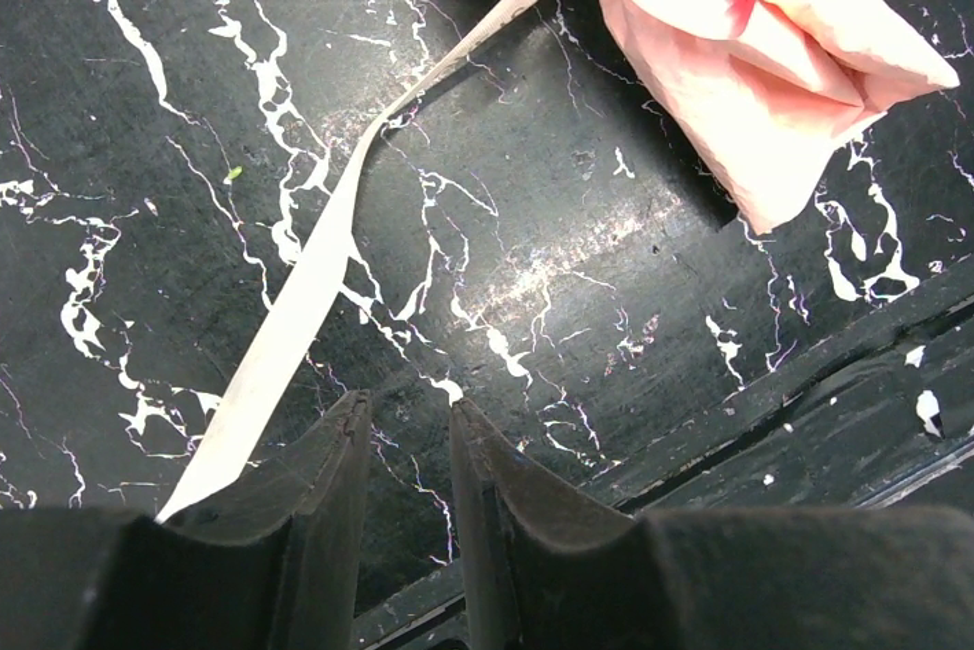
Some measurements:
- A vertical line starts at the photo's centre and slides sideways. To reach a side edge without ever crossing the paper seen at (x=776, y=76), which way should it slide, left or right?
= left
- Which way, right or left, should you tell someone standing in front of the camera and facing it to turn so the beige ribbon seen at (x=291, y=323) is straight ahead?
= right
